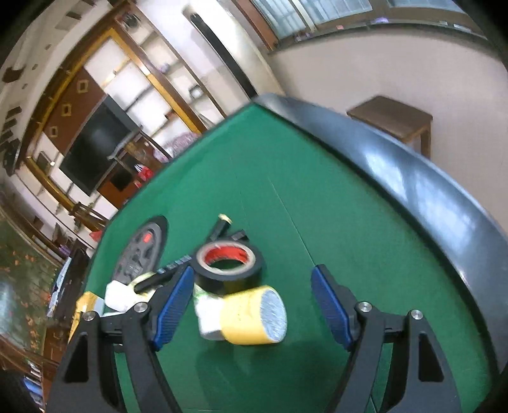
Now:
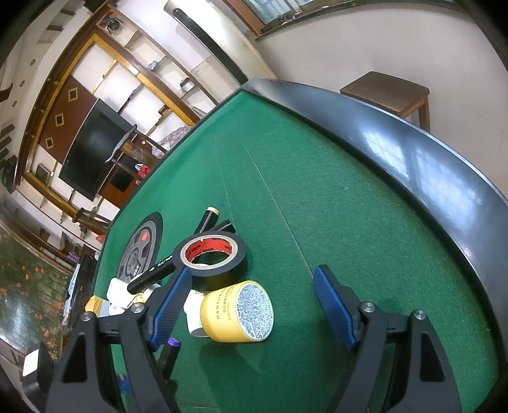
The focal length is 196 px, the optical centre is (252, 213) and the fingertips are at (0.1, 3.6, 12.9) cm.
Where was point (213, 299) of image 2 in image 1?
[234, 302]
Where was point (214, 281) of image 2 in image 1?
[230, 286]
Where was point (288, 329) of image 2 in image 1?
[300, 333]
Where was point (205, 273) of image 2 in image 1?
[224, 278]
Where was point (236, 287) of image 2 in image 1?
[257, 291]
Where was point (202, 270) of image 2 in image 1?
[220, 275]
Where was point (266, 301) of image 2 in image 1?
[281, 307]
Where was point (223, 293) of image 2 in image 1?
[245, 297]
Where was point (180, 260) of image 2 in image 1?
[198, 264]
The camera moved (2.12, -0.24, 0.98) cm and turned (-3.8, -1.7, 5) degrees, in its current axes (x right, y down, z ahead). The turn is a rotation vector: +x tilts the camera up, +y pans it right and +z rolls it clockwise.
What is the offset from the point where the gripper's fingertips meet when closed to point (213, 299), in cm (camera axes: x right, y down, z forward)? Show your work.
Match in image 1: (234, 302)
Lens distortion: too large to triangulate
Depth ≈ 11.0 cm
Right of the camera ≈ -2.4 cm
Down from the camera ≈ 5.2 cm
From the fingertips = (right, down, depth) - fingertips = (-2.4, 5.2, 11.0) - (0.1, 3.6, 12.9) = (-2.5, 1.6, -1.9) cm
Between the fingers? maybe
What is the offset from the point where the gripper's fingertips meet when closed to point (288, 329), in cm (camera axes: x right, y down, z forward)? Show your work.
Match in image 1: (300, 333)
Lens distortion: too large to triangulate
Depth ≈ 11.1 cm
Right of the camera ≈ 2.3 cm
Down from the camera ≈ 7.6 cm
From the fingertips = (right, down, depth) - fingertips = (2.3, 7.6, 11.1) - (0.1, 3.6, 12.9) = (2.2, 4.0, -1.8) cm
Between the fingers? no
